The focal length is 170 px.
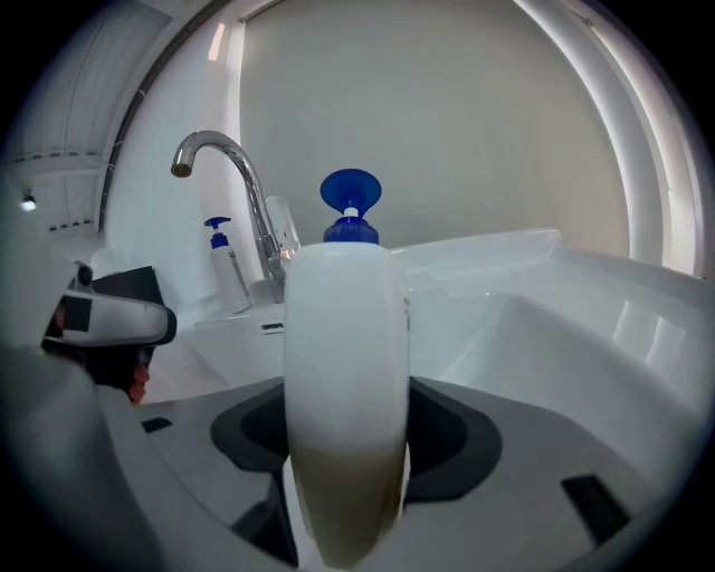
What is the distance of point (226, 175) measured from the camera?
393mm

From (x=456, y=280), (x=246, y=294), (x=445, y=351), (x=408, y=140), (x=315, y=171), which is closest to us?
(x=445, y=351)

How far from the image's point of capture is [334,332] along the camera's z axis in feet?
0.233

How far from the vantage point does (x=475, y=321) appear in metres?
0.163

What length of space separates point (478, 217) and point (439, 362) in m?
0.382

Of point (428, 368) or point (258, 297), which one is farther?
point (258, 297)

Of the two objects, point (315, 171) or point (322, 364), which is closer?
point (322, 364)

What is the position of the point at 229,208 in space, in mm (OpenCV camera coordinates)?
(-392, -250, 416)

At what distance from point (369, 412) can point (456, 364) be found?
0.159 m

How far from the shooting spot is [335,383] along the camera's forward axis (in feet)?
0.222

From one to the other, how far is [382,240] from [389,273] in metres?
0.349

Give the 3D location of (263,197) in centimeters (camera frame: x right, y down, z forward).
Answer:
(-14.7, -14.5, 22.5)

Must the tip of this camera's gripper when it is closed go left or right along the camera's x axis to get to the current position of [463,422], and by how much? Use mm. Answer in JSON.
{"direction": "right", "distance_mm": 46}

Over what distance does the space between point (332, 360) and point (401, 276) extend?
0.174 ft

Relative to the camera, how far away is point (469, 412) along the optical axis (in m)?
0.050

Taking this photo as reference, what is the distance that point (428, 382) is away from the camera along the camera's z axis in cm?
8.1

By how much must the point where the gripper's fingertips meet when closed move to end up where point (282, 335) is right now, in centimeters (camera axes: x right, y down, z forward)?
(-10.0, 1.3, 11.9)

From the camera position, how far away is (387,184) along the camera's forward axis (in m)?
0.373

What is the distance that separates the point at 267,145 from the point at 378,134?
0.347m

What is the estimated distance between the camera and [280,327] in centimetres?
22.4

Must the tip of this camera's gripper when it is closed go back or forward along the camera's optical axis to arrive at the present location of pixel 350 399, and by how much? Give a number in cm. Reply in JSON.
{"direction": "back", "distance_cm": 4.0}

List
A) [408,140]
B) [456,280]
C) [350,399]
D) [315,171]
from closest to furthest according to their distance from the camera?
[350,399] < [456,280] < [408,140] < [315,171]

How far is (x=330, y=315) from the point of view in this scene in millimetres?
72

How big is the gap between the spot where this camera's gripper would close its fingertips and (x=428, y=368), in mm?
126

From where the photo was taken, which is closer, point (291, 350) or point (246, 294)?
point (291, 350)

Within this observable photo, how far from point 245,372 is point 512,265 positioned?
0.494 meters

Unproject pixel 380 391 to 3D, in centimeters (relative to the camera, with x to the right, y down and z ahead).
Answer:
(1.1, 4.6, 6.9)
